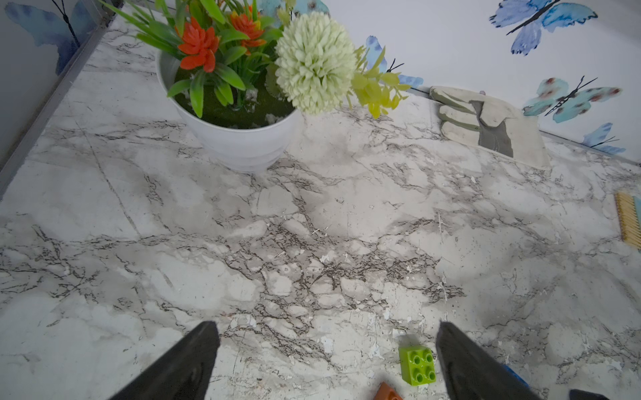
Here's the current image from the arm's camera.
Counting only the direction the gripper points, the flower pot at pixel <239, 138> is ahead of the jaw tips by 13.5 cm.
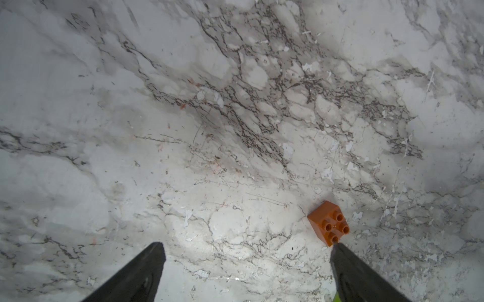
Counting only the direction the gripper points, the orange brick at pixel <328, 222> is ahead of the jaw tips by 6.9 cm.
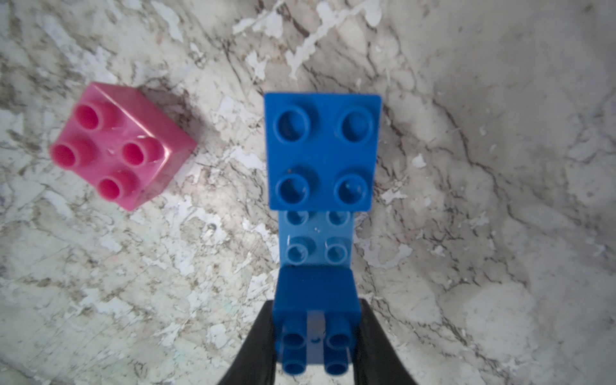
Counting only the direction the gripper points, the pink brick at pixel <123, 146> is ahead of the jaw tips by 0.8 cm.
